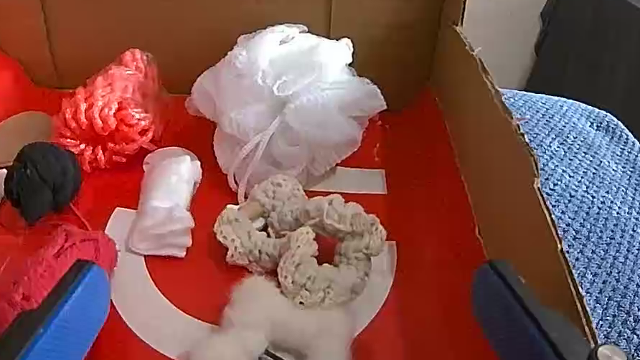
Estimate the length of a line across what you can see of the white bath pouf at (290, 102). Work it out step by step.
True size ~ 8.1 cm
Edge pixels: (214, 148), (352, 66)
Size in pixels = sqrt((352 - 214)**2 + (148 - 66)**2) = 161 px
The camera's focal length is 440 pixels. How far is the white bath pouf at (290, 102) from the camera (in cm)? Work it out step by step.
Distance from the camera = focal length * true size / size in pixels = 440 * 8.1 / 161 = 22.1 cm
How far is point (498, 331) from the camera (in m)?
0.088
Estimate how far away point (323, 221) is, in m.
0.170
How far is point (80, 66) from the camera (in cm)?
30.4
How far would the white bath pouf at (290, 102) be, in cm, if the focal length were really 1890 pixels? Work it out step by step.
Distance from the camera = focal length * true size / size in pixels = 1890 * 8.1 / 161 = 95.1 cm
